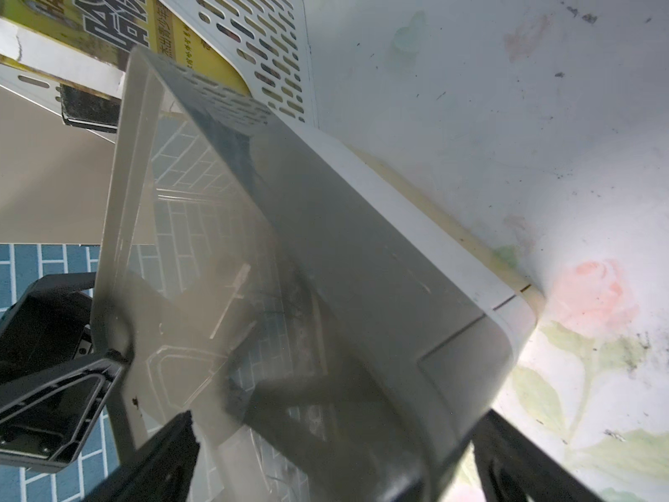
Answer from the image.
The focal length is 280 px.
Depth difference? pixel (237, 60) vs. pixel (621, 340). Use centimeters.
Approximately 8.1 cm.
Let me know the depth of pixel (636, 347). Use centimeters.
18.5 cm.
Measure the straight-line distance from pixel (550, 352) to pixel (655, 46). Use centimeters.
They're about 19.2 cm apart.
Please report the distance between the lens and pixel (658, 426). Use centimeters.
Estimated at 17.8 cm.
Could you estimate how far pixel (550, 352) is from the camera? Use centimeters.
Roughly 21.1 cm from the viewpoint.
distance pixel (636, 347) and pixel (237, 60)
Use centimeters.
Approximately 37.4 cm.
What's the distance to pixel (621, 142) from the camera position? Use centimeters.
19.0 cm.
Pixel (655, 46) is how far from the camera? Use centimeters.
Approximately 18.1 cm.
